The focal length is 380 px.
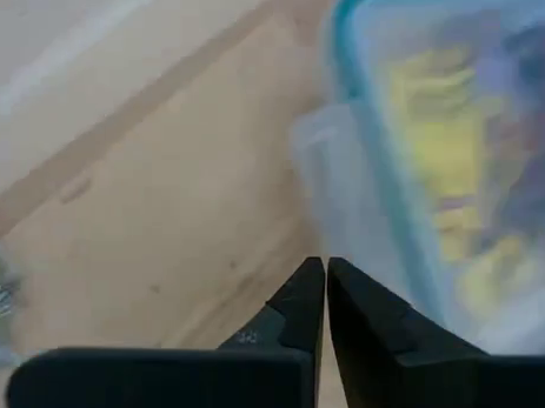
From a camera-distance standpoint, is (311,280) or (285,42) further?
(285,42)

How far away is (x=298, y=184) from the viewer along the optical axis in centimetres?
22.3

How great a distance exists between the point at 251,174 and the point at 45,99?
10.8 centimetres

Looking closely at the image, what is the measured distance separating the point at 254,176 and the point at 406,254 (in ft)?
0.36

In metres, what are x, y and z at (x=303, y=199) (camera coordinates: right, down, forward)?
(0.018, -0.003, 0.223)

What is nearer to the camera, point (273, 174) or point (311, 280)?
point (311, 280)

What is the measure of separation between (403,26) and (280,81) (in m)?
0.10

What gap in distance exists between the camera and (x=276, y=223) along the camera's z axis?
0.711ft

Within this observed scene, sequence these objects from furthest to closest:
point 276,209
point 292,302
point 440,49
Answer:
point 440,49
point 276,209
point 292,302

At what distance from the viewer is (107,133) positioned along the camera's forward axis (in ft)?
0.63

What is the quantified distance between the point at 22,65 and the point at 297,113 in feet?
0.47

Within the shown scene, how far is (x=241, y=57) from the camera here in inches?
8.58

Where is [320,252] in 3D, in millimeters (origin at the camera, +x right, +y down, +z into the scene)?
(28, 28, 224)

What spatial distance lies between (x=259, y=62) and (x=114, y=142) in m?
0.09

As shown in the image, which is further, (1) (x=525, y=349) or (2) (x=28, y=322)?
(1) (x=525, y=349)

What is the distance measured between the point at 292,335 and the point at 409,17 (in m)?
0.26

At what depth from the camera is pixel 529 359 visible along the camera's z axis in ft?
0.11

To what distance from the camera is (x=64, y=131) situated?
0.612 ft

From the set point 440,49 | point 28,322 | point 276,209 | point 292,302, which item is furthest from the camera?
point 440,49

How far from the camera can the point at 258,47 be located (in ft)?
0.73

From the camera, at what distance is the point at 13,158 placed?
0.18m

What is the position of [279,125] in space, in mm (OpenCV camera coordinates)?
(4, -46, 222)

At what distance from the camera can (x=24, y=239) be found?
17.8cm
